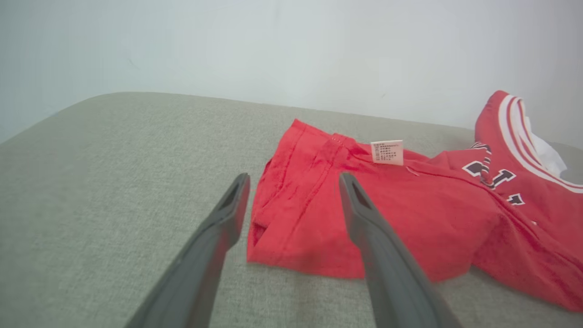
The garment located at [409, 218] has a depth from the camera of 16.3 cm.
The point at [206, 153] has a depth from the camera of 24.4 cm.
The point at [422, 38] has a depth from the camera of 47.0 cm.
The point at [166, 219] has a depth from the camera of 17.4 cm.
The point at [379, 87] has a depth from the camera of 53.2 cm.
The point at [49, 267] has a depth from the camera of 13.8 cm.
